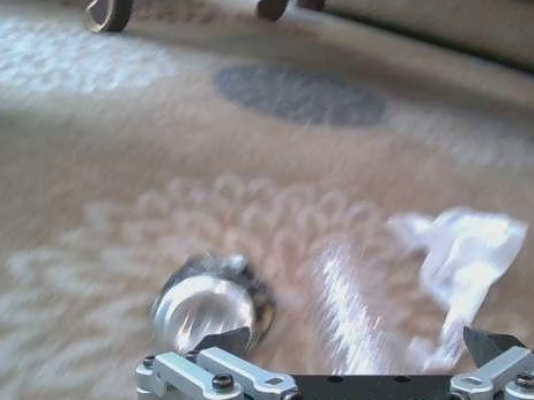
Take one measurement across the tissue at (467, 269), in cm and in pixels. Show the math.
Real size ≈ 10.3 cm
Edges: (422, 287), (520, 249)
Size in the image = sqrt((520 - 422)^2 + (287 - 249)^2) = 105 px
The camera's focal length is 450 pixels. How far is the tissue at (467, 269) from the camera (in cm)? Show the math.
Depth = focal length * real size / size in the image = 450 * 10.3 / 105 = 44.1 cm
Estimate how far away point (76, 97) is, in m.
0.665
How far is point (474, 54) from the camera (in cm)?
179.2
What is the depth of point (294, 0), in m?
1.937
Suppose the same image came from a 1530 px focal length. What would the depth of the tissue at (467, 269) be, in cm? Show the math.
Depth = focal length * real size / size in the image = 1530 * 10.3 / 105 = 150.1 cm
